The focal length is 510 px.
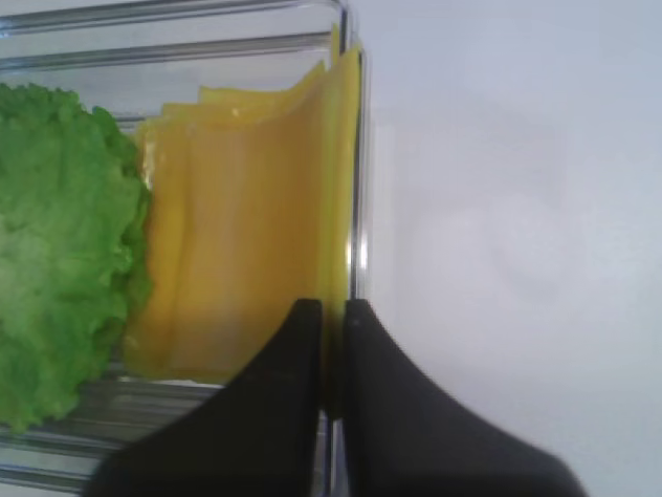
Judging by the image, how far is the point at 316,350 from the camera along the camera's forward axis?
98 millimetres

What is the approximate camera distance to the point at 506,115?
183mm

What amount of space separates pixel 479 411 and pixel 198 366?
95 millimetres

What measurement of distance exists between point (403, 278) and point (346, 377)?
0.091 meters

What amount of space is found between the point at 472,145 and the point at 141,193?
0.117m

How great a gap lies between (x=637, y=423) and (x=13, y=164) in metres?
0.232

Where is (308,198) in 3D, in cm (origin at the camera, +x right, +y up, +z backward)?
(-0.7, 1.5, -15.5)

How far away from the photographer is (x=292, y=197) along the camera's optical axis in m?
0.161

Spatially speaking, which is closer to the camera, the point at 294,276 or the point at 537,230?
the point at 294,276

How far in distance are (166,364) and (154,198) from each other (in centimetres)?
5.5

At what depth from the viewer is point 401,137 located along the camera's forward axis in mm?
191

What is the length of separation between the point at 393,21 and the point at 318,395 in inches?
5.89

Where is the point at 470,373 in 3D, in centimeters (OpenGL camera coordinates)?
(4.8, -4.3, -17.8)

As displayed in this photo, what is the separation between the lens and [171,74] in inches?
8.44

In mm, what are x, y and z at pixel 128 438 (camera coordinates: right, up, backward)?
(-71, -67, -184)

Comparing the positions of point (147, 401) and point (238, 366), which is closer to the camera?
point (238, 366)

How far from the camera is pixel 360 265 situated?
0.186 meters

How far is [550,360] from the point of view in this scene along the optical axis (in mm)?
173

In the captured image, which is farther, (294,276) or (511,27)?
(511,27)

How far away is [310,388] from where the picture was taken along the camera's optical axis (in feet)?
0.287

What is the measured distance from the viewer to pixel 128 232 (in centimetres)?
16.5
